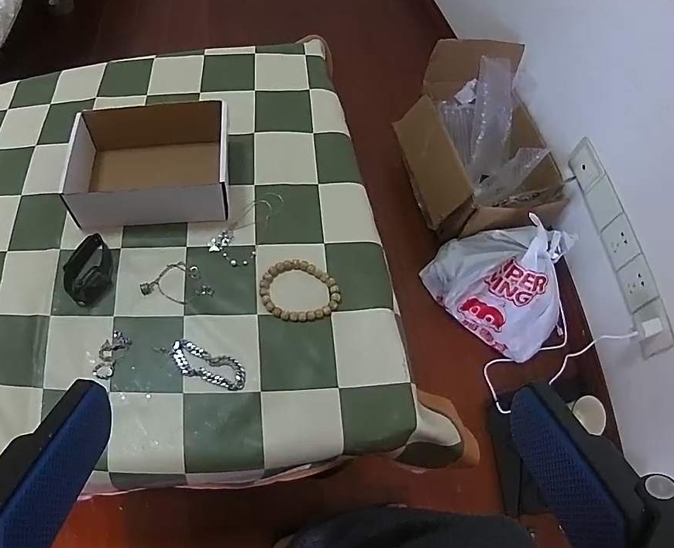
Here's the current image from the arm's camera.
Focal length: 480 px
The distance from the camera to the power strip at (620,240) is 80cm.
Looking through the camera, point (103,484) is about 39cm away.
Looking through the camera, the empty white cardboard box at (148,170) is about 53cm away.
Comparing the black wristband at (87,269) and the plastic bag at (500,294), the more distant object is the plastic bag.
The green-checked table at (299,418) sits 44cm from the camera.
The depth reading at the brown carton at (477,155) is 105cm.
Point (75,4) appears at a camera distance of 130cm.
